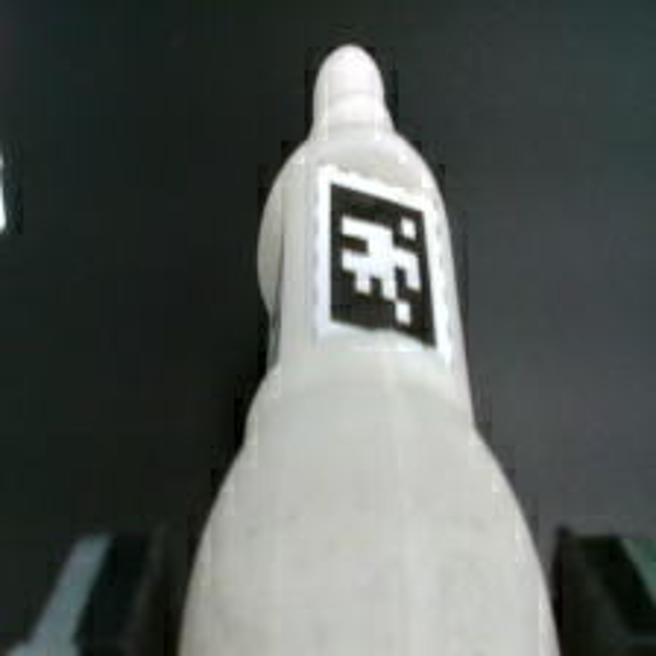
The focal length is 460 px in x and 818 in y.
What's the camera's distance to the spot at <543, 560>? (Unit: mm)
~115mm.

Is it the spot at <13, 364> or the spot at <543, 156> that's farther from the camera?
The spot at <543, 156>.

what depth is the spot at <399, 144> at
(Unit: mm)
~94mm.

Would you say the spot at <121, 379> sits under 60mm away from the camera?
No.

